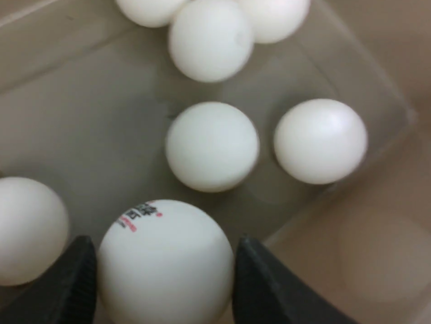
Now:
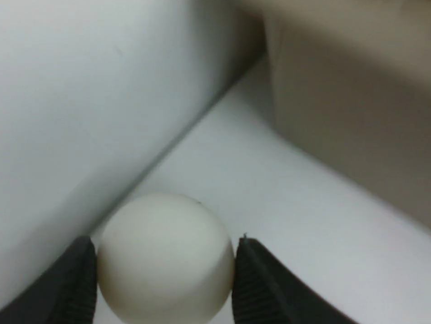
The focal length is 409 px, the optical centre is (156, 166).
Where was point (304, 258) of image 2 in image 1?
out of view
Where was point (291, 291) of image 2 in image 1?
on the gripper
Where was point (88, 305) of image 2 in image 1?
on the gripper
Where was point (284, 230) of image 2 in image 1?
out of view
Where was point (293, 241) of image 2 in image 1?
out of view
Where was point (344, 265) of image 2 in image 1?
out of view
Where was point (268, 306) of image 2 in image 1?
on the gripper
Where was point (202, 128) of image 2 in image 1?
out of view
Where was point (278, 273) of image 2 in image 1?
on the gripper
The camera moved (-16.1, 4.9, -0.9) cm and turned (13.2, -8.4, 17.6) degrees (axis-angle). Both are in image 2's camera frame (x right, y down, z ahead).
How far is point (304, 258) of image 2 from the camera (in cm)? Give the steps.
Same point in image 1: out of view, so can't triangulate
Depth: about 17.4 cm
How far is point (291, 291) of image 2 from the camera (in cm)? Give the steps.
Same point in image 1: it moves with the camera, so can't triangulate
Depth: about 8.6 cm
